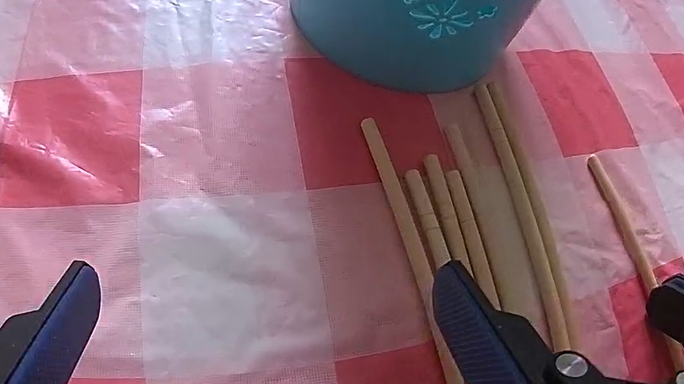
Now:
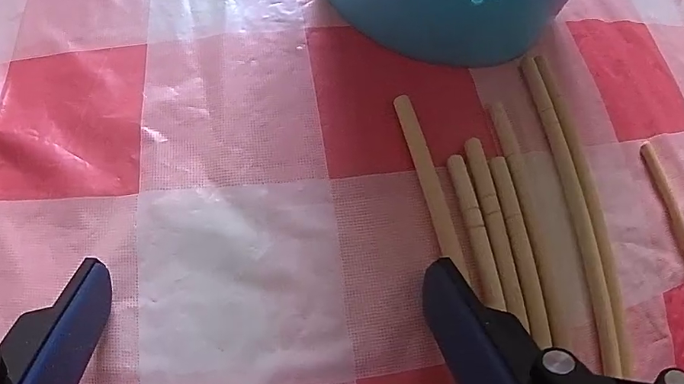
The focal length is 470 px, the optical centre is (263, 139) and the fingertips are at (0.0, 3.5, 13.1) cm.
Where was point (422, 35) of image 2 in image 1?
[387, 66]
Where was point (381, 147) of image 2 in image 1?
[351, 162]
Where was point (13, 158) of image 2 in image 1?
[20, 168]
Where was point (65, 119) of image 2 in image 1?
[70, 134]
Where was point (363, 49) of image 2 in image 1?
[334, 78]
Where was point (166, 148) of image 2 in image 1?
[163, 163]
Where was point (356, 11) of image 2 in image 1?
[329, 44]
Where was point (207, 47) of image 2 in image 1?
[197, 74]
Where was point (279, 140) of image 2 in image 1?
[264, 156]
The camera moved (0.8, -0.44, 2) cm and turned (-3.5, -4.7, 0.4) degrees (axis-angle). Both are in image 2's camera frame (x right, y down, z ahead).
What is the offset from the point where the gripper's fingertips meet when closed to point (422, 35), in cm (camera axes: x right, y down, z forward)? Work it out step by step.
Same point in image 1: (387, 66)
Lens distortion: small
Without the rotation = (387, 66) rotated by (3.5, 4.7, -0.4) degrees = (430, 33)
Disparity in x = 430 - 422 = 8 px, too small to triangulate
Estimated depth ≈ 14.0 cm
Right of the camera ≈ 5.0 cm
Down from the camera ≈ -3.3 cm
From the fingertips = (right, down, depth) - fingertips = (5.0, -3.3, 14.0) - (0.0, 3.5, 13.1) = (5.0, -6.8, 0.9) cm
If I closed now, would that point be between the fingertips? no
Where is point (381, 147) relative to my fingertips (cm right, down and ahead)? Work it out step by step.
Same point in image 1: (351, 162)
Lens distortion: small
Without the rotation = (351, 162) rotated by (3.5, 4.7, -0.4) degrees = (392, 133)
Disparity in y = 133 - 147 = -14 px
Pixels from centre = 133 - 139 = -6 px
Depth = (focal length · move down - pixels from centre · move ahead) / disparity = (470 · (-0.44) - (-6) · 2) / (-14) = (-206.8 - (-12)) / (-14) = -194.8 / (-14) = 13.9 cm
Right of the camera = (x - centre x) · depth / focal length = (381 - 263) · 13.9 / 470 = 3.5 cm
Down from the camera = (y - centre y) · depth / focal length = (147 - 139) · 13.9 / 470 = 0.2 cm
From the fingertips = (right, down, depth) - fingertips = (3.5, 0.2, 13.9) - (0.0, 3.5, 13.1) = (3.5, -3.3, 0.8) cm
If I closed now, would that point be between the fingertips? no
